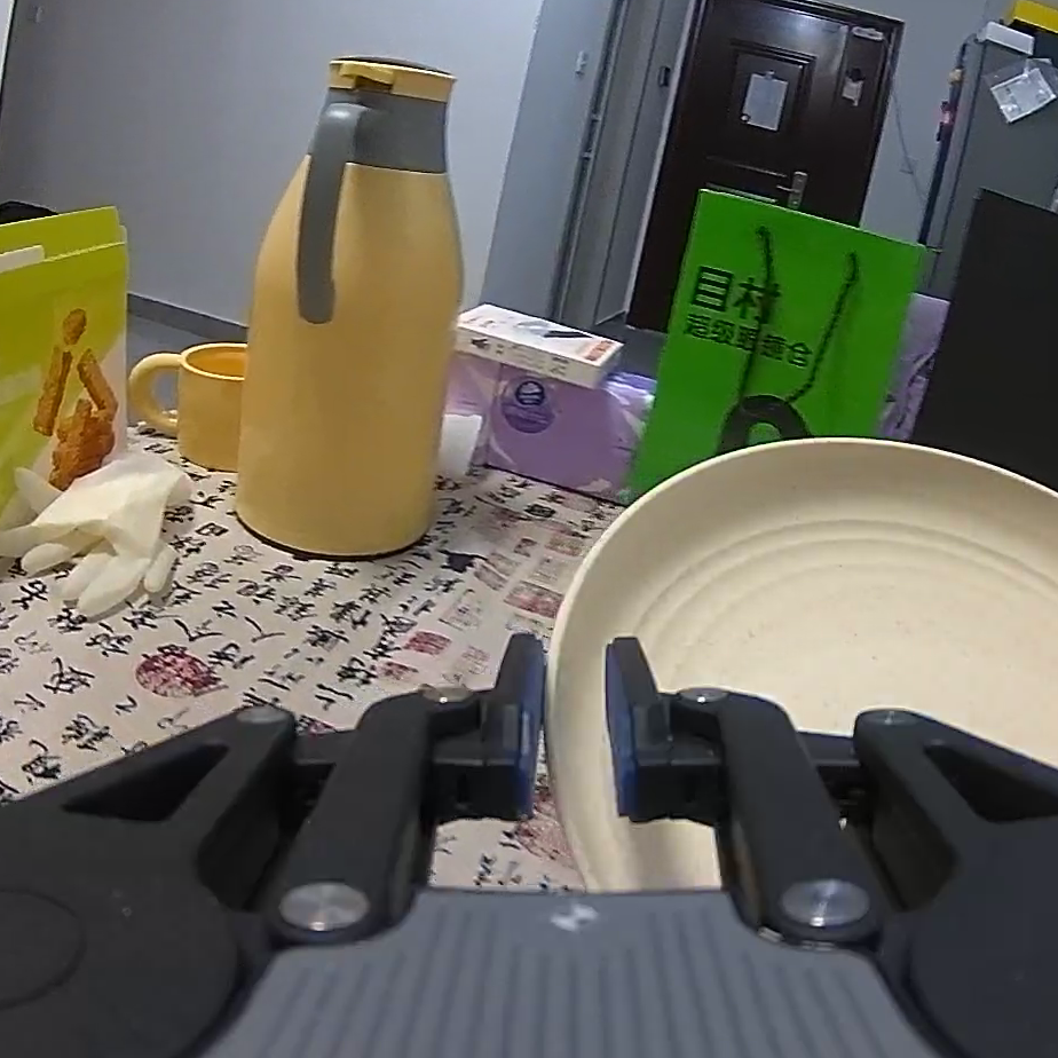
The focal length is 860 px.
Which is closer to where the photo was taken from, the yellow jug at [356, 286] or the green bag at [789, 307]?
Looks like the yellow jug.
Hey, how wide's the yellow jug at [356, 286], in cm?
Roughly 13.1 centimeters.
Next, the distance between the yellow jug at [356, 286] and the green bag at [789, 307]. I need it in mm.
Close to 317 millimeters.
